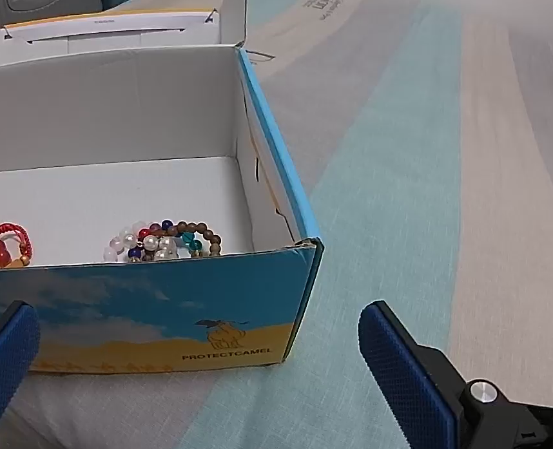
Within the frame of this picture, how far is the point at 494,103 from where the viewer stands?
626 millimetres

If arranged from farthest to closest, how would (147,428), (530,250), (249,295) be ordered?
(530,250) → (147,428) → (249,295)

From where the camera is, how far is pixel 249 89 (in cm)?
27.5

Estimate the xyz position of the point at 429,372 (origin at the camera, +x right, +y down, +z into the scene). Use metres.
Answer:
(0.036, 0.034, 0.083)

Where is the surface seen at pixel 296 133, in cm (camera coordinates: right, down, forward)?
(2.4, -10.4, 45.3)

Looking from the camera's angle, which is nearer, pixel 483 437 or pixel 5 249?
pixel 483 437

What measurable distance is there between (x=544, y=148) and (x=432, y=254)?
0.387m

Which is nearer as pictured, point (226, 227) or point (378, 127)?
point (226, 227)

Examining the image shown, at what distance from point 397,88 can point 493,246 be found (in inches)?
13.68

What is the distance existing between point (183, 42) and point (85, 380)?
470 mm

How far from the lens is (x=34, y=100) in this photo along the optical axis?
30.8cm

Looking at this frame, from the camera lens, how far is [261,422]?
223 millimetres

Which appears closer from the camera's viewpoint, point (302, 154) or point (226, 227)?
point (226, 227)

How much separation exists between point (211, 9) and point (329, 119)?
0.807ft

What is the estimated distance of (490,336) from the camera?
10.83 inches

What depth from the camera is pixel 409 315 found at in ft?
0.939

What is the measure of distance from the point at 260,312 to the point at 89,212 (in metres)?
0.210

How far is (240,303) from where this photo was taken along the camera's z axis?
0.623 feet

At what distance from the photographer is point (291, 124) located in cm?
47.0

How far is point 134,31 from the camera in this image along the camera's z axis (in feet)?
1.629

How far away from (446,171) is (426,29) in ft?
2.134

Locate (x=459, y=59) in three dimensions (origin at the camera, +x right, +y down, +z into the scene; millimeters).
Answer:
(422, -349, 761)

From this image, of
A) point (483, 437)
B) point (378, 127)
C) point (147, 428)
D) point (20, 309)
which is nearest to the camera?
point (483, 437)
